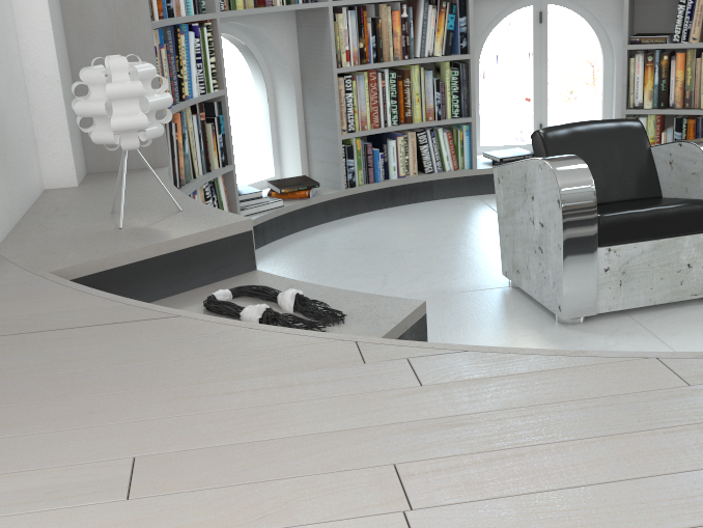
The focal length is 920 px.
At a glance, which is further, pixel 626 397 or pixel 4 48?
pixel 4 48

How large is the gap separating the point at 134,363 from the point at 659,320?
2.53 metres

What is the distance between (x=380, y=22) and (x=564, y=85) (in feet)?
88.9

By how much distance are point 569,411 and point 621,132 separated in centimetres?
290

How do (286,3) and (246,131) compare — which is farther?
(246,131)

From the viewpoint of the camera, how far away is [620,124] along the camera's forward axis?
4.19m

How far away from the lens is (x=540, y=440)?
1.44 metres

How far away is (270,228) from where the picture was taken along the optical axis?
523 centimetres

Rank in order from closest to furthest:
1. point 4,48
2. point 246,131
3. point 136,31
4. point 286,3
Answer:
point 4,48 → point 136,31 → point 286,3 → point 246,131

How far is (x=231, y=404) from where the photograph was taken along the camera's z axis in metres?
1.64

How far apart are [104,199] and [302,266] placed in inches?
62.0

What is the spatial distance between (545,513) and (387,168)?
184 inches

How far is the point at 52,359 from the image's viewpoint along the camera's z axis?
1.90 metres

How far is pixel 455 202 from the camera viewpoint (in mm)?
5868

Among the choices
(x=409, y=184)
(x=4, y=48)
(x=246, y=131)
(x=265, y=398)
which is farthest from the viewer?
(x=246, y=131)

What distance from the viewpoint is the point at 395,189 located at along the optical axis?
584cm

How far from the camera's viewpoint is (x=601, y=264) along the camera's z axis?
3.69 meters

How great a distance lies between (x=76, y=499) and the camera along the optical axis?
136 cm

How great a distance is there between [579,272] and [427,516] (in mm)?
2558

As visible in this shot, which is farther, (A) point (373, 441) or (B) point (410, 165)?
(B) point (410, 165)

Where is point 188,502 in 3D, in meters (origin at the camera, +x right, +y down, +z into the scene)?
(-0.24, 0.35, 1.33)

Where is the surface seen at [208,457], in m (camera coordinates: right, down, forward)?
(-0.23, 0.31, 1.45)

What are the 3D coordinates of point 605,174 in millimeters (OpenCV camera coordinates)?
(1126, -396, 4091)
